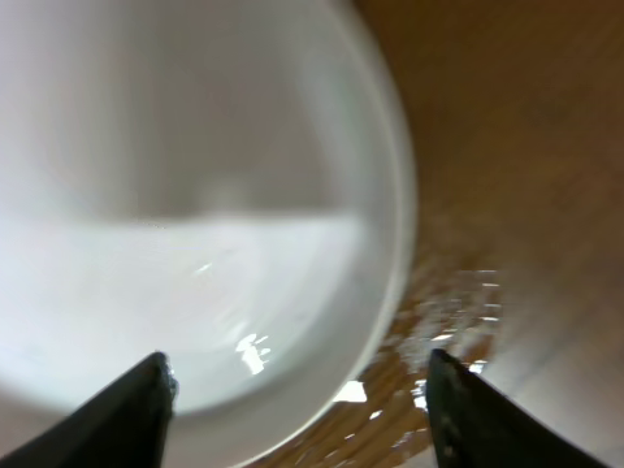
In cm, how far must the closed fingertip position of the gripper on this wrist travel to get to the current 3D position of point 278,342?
6.1

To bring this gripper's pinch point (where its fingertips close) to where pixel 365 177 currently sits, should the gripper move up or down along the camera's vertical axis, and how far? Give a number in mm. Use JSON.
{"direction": "up", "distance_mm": 53}

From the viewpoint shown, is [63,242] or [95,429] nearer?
[95,429]

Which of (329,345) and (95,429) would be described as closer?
(95,429)

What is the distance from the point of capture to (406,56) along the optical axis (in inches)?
5.37

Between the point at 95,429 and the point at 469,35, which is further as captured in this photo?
the point at 469,35

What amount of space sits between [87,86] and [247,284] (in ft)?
0.28

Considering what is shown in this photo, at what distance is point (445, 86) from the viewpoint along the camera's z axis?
5.44 inches

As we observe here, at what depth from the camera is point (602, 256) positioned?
0.15 m

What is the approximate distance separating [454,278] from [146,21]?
13.3 centimetres

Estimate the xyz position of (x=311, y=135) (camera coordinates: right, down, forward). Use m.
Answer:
(0.000, -0.032, 0.139)

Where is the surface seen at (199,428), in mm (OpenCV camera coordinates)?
(-42, 73, 156)

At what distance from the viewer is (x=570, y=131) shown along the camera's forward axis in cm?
14.1

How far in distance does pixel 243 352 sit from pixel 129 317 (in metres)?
0.04

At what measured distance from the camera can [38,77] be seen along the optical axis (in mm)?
131

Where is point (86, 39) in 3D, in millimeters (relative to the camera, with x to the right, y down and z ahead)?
(-71, -62, 129)

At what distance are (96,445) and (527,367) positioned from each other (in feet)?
0.49

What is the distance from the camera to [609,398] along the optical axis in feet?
0.53

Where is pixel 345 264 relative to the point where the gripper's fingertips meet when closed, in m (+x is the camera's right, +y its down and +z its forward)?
(0.016, -0.024, 0.053)

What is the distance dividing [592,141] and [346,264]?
0.295 ft

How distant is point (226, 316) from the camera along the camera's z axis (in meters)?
0.15

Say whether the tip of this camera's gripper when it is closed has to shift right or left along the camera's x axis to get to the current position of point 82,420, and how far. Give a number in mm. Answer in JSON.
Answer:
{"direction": "left", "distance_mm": 30}

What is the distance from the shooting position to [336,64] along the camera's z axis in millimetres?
134

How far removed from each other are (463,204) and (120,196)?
0.390 feet

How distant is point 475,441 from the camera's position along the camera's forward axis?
7.3cm
